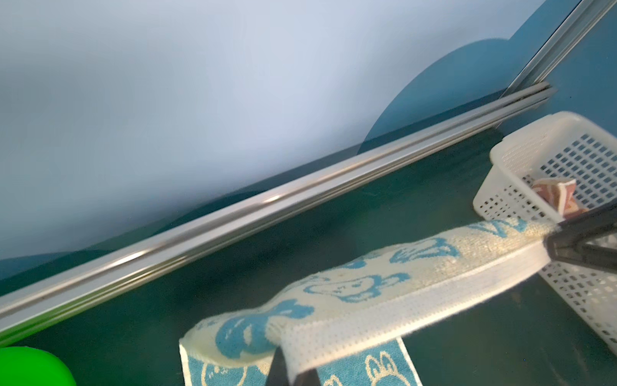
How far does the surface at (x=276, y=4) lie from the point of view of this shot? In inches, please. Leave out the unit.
7.6
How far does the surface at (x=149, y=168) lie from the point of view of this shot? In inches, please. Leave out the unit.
9.6
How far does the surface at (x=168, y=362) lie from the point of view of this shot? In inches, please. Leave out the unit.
10.6
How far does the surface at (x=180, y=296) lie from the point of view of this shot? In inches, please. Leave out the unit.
11.9
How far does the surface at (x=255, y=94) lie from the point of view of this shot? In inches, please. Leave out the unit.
9.7
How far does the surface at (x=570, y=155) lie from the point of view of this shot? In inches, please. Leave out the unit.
19.0
